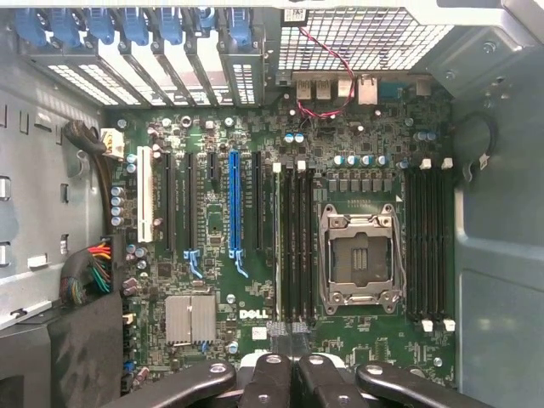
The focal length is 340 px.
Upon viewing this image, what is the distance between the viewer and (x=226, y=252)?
0.32 metres

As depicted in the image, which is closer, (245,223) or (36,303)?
(36,303)

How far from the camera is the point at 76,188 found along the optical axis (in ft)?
0.89

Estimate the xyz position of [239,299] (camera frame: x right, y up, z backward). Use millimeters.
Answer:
(-30, -86, -315)

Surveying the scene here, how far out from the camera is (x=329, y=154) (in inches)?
12.52

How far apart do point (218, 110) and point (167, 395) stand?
280mm

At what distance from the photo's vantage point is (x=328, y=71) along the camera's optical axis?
0.924ft

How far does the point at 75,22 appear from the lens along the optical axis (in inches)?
7.69

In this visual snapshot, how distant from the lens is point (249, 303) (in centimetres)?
31.5

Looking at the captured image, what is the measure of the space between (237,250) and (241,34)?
17.9 centimetres

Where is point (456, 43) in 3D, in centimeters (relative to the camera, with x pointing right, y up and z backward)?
(12.8, 11.3, -22.9)

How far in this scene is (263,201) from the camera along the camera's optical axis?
0.32 m

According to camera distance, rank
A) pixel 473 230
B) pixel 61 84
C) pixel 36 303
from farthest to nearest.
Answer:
pixel 473 230 → pixel 61 84 → pixel 36 303

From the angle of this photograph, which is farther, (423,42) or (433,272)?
(433,272)

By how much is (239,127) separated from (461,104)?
0.20 meters

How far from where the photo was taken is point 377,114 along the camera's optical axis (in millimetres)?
308

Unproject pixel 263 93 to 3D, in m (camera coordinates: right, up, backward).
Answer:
(-0.007, 0.096, -0.280)

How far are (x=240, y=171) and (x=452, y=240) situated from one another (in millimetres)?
213

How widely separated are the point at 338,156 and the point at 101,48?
0.20 m

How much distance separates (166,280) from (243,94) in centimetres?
18.3

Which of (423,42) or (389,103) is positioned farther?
(389,103)

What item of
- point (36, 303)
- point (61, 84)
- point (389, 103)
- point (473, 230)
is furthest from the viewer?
point (389, 103)

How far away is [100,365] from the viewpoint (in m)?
0.25
